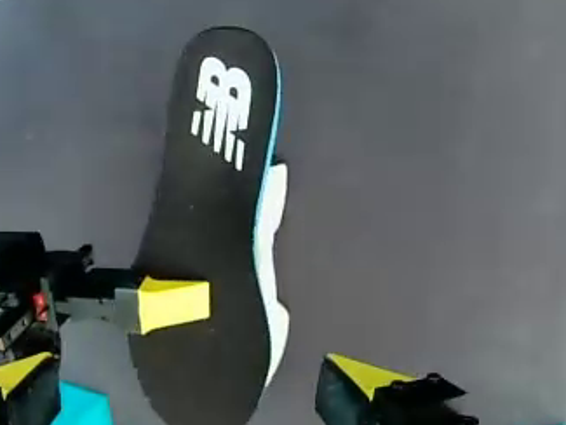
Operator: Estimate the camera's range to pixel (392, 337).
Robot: Approximately 0.417 metres
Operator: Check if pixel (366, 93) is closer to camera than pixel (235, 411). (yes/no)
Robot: No
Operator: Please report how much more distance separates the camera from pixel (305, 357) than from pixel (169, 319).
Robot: Approximately 0.244 metres
